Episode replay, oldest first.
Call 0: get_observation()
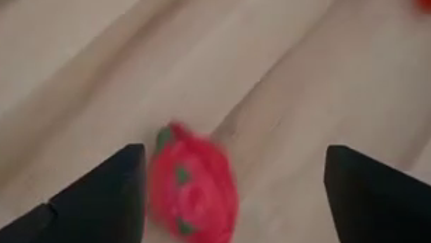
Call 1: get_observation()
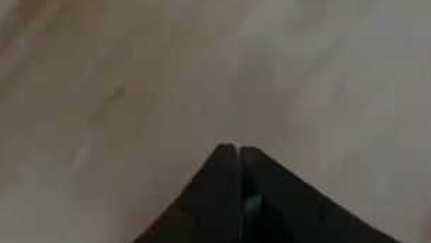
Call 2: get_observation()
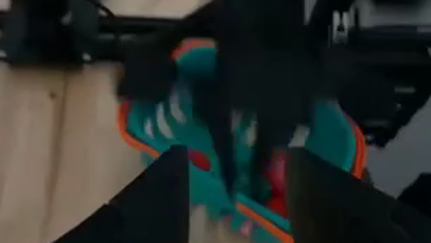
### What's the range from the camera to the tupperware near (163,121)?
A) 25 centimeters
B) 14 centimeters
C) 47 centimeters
C)

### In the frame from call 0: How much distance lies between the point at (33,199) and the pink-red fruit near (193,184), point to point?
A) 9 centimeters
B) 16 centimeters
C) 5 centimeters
A)

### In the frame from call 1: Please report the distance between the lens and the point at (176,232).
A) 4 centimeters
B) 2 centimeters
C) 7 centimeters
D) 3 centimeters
C)

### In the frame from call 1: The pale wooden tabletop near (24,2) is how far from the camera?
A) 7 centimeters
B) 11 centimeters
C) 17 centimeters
B)

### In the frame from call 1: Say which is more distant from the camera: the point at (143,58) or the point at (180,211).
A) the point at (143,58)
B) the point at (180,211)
A)

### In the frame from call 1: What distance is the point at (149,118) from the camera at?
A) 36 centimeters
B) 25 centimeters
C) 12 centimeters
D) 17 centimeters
C)

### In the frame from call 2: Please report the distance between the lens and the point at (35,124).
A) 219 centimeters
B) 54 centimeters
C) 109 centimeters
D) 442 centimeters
B)

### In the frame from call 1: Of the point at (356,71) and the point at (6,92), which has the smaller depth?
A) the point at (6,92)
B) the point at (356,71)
A)

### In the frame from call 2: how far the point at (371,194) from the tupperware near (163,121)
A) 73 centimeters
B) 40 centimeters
B)

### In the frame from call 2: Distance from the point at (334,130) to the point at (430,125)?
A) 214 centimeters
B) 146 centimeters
B)

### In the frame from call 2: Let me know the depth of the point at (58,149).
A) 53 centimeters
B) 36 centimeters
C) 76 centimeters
A)

